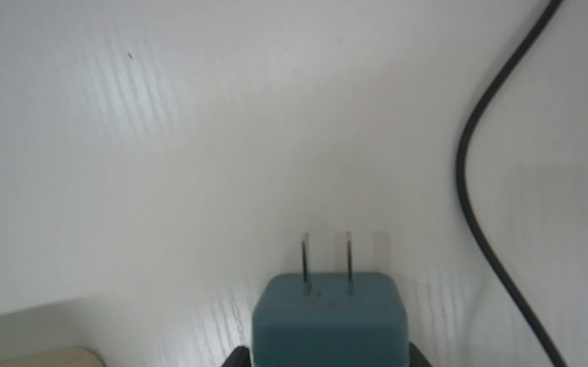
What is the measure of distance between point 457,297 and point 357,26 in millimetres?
90

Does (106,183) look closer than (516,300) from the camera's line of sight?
No

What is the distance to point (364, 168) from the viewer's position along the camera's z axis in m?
0.093

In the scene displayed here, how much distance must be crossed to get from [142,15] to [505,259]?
140mm

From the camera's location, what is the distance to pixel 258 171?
9.8 cm

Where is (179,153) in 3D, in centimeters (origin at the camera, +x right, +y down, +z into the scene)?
(-3.8, -0.9, 10.1)

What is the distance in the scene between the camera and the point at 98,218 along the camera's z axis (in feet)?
0.350

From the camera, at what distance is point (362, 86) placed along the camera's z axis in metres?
0.091

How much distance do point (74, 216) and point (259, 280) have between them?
0.068m

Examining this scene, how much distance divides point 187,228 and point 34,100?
64mm

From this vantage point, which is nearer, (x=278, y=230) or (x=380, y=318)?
(x=380, y=318)

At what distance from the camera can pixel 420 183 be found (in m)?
0.090

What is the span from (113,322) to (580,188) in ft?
0.548

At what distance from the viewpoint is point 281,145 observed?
96 millimetres

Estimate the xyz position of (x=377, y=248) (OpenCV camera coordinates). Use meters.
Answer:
(0.029, 0.021, 0.094)

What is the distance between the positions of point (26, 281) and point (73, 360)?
32 mm

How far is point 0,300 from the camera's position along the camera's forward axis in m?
0.115

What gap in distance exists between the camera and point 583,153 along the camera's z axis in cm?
8.2

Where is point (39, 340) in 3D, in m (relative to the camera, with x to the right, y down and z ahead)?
(-0.095, 0.056, 0.115)

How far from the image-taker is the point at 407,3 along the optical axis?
0.088 meters

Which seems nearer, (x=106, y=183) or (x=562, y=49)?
(x=562, y=49)
